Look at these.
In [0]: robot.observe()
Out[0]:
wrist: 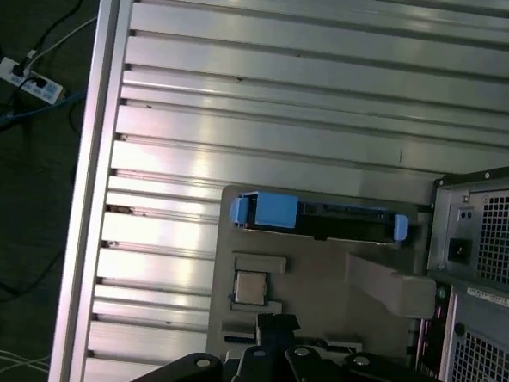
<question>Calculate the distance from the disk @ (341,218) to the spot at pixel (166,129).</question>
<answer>238 mm</answer>
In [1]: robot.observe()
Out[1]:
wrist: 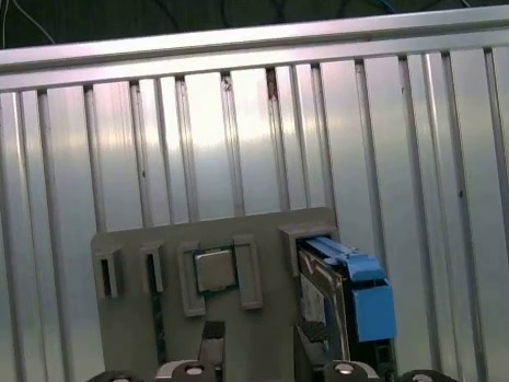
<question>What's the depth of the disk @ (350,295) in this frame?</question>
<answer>227 mm</answer>
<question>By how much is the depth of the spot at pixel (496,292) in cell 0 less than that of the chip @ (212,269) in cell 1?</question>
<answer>90 mm</answer>
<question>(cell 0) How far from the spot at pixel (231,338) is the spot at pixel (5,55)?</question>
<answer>1389 mm</answer>
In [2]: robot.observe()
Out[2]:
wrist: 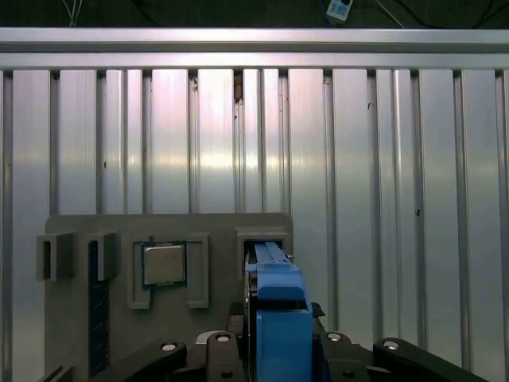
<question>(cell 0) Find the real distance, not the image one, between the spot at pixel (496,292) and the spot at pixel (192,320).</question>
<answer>287 mm</answer>
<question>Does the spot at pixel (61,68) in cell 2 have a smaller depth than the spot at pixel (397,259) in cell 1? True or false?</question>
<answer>true</answer>
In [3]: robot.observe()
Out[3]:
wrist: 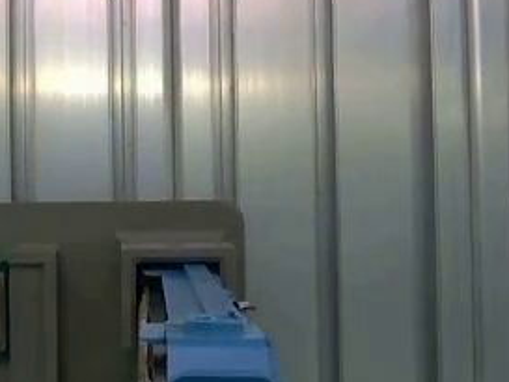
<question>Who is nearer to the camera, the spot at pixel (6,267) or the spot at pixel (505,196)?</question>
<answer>the spot at pixel (6,267)</answer>
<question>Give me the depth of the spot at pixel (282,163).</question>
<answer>298 mm</answer>
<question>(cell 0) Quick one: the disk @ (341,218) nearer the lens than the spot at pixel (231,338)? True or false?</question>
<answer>true</answer>
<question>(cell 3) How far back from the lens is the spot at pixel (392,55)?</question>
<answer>306 mm</answer>
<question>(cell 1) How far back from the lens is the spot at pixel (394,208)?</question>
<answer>391 mm</answer>
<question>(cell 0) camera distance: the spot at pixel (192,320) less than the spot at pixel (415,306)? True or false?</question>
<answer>false</answer>
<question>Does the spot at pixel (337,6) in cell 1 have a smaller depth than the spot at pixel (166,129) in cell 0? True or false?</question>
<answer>false</answer>
